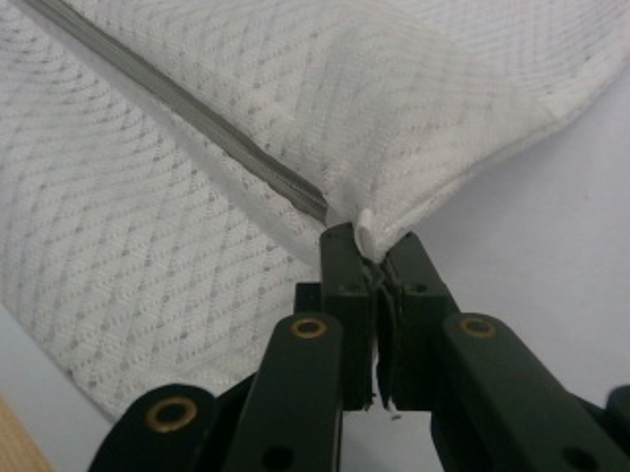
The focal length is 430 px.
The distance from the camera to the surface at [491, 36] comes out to 0.189 m.
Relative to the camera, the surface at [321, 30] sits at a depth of 0.145 m.
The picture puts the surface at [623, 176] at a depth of 0.154 m.
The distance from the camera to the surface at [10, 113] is 0.171 m.
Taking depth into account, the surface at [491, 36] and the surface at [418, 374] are 0.173 m apart.
